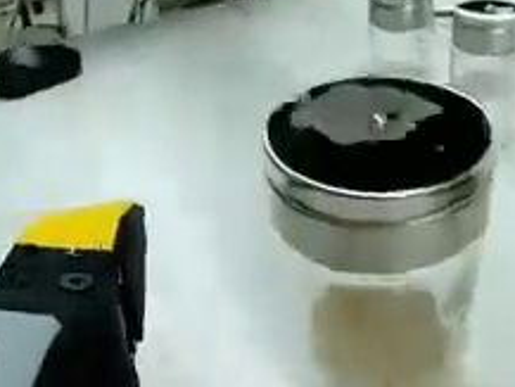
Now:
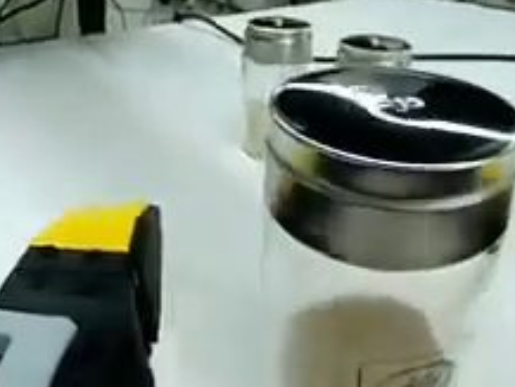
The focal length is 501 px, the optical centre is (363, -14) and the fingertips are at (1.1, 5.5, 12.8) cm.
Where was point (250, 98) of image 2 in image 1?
[377, 60]
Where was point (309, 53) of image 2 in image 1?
[429, 17]
